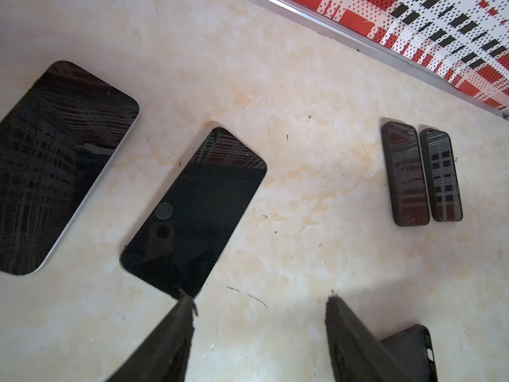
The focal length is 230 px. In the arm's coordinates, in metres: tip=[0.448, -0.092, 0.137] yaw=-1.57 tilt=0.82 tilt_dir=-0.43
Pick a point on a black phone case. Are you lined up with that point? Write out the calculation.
Black phone case: at (392, 123)
Where the gripper would land if lowered vertically: (202, 279)
Gap right in the image ≈ 0.274 m
Gap up in the image ≈ 0.198 m
Image right, in the arm's axes = (cos(yaw), sin(yaw)) = (cos(-1.57), sin(-1.57)) = (0.001, -1.000)
Image up, in the arm's axes = (-sin(yaw), cos(yaw)) = (1.000, 0.001)
Move = gap right × image right + gap up × image up = 0.274 × (0.001, -1.000) + 0.198 × (1.000, 0.001) = (0.198, -0.274) m
Target = tip + move = (0.448, -0.092) + (0.198, -0.274) = (0.646, -0.366) m
Length of the move = √(0.198² + (-0.274)²) = 0.338 m
Lined up (within 0.02 m)? 0.338 ≥ 0.02, so no
